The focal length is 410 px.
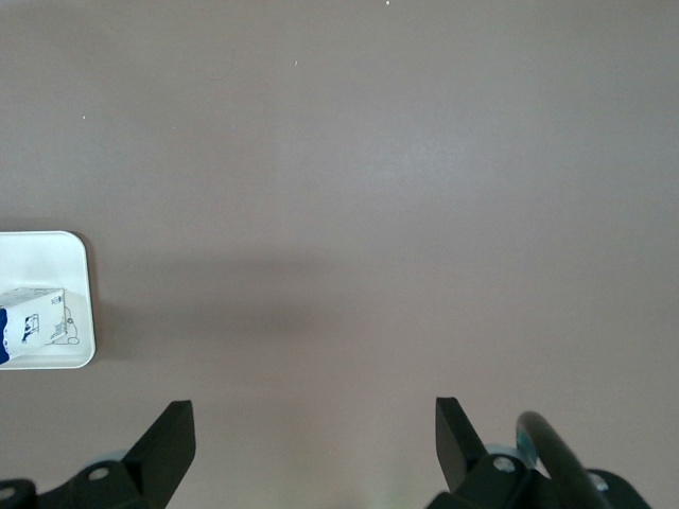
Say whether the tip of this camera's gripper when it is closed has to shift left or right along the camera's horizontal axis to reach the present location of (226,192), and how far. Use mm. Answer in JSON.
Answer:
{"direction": "left", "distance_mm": 165}

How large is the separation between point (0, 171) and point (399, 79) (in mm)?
620

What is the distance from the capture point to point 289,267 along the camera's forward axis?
25.16 inches

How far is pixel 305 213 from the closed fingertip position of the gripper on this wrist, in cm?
48.3

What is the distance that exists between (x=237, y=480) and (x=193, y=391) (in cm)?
17.2

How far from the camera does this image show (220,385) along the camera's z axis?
2.182 feet

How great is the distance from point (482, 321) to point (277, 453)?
40.0 centimetres

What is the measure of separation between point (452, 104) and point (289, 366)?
0.476 meters

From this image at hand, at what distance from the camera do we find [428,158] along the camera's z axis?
2.022 feet

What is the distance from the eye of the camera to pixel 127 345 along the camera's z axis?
65.6cm

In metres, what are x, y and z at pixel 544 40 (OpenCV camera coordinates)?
(0.296, -0.314, 0.593)

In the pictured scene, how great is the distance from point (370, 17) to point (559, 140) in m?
0.333

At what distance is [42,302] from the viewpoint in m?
0.592

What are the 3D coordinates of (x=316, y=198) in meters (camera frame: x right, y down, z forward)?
(-0.039, -0.087, 0.625)

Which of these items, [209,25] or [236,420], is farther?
[236,420]

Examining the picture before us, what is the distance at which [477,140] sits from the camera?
2.008ft

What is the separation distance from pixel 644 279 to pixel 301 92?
23.76 inches

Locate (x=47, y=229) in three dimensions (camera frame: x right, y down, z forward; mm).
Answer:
(-458, -41, 632)

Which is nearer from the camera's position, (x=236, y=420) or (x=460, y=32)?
(x=460, y=32)

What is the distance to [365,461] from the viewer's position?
0.682m

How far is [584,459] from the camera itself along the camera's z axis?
0.680 m

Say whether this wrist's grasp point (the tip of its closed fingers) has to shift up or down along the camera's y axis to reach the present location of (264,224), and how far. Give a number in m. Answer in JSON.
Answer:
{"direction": "up", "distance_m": 0.109}

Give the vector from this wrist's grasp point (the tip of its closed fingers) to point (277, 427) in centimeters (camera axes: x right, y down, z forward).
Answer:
(-9.6, 22.4, 51.1)

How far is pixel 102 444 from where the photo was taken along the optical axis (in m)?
0.680

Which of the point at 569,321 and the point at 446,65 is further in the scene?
the point at 569,321
